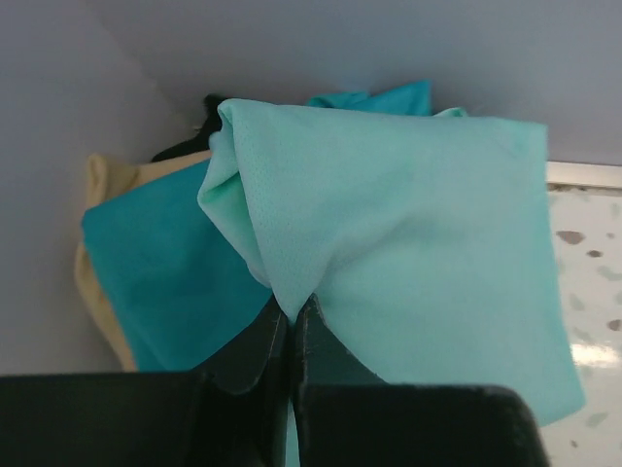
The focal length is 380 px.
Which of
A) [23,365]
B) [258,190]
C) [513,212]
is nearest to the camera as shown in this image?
[258,190]

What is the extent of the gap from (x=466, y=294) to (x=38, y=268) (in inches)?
9.38

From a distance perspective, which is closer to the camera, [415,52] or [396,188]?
[396,188]

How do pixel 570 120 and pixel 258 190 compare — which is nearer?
pixel 258 190

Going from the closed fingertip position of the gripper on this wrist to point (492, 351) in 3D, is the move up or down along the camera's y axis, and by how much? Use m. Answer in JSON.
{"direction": "down", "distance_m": 0.025}

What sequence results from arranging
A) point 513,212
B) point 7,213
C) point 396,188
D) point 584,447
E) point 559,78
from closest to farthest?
1. point 396,188
2. point 513,212
3. point 7,213
4. point 559,78
5. point 584,447

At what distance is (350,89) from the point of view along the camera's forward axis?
0.288 metres

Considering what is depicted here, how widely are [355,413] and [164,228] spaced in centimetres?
21.8

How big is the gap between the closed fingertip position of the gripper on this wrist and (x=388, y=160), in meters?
0.067

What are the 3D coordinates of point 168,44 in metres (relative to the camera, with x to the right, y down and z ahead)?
(-0.104, -0.134, 0.262)

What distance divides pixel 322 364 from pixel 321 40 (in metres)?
0.222

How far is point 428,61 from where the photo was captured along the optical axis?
0.247 m

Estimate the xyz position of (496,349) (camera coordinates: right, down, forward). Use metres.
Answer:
(0.077, 0.049, 0.162)

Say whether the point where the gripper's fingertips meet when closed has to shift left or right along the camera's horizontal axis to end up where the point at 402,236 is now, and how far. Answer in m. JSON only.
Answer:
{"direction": "right", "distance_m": 0.043}

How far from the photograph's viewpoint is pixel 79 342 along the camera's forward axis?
0.263m

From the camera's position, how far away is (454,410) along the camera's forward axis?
0.104 ft

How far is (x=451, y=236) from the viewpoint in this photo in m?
0.162

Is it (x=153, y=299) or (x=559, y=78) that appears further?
(x=559, y=78)

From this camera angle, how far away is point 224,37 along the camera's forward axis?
25.0cm

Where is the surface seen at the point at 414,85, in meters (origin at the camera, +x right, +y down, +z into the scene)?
(0.067, -0.104, 0.259)

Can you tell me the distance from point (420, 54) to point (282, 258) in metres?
0.187

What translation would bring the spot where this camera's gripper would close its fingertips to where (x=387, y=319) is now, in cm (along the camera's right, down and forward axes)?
(3.6, 0.8, 0.0)

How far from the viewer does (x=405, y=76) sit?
26.4 centimetres

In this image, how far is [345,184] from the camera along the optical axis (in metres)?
0.143

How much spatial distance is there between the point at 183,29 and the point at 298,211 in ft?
0.624

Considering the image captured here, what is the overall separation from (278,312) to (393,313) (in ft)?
0.180

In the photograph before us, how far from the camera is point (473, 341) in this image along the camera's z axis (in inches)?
6.27
